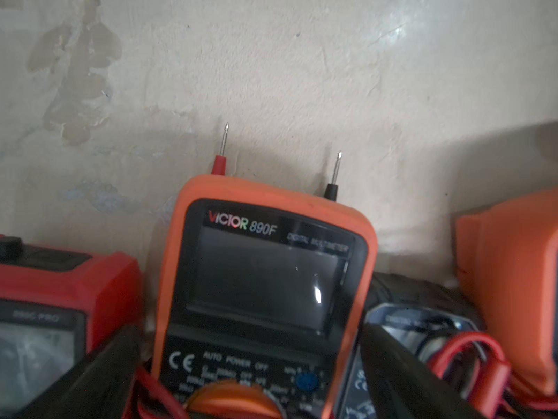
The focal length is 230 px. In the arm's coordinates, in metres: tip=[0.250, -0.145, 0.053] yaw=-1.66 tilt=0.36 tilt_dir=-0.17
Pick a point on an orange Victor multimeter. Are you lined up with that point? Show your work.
Orange Victor multimeter: pixel (264, 275)
Spot straight below the gripper: (253, 336)
Gap right in the image ≈ 0.005 m
Gap up in the image ≈ 0.028 m
Image right, in the arm's axes = (cos(yaw), sin(yaw)) = (cos(-1.66), sin(-1.66)) = (-0.089, -0.996)
Image up, in the arm's axes = (-sin(yaw), cos(yaw)) = (0.996, -0.089)
Move = gap right · image right + gap up · image up = 0.005 · (-0.089, -0.996) + 0.028 · (0.996, -0.089) = (0.027, -0.007) m
New position = tip + move = (0.250, -0.145) + (0.027, -0.007) = (0.277, -0.152) m
Distance to move = √(0.027² + (-0.007)²) = 0.028 m
Lined up (within 0.02 m)? 0.028 ≥ 0.02, so no
